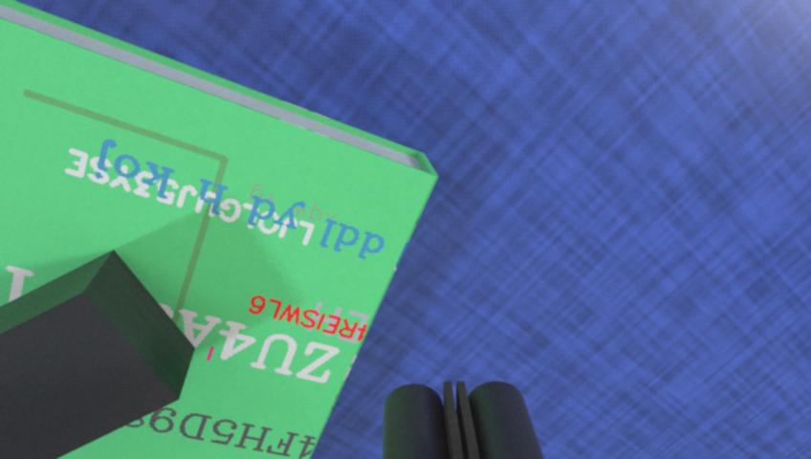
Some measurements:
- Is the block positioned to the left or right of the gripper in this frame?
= left
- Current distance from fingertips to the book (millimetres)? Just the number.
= 81
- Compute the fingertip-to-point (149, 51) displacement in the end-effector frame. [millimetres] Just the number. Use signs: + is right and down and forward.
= -77, -71, +60
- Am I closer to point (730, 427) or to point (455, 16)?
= point (455, 16)
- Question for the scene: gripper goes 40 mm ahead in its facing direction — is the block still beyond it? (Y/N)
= N
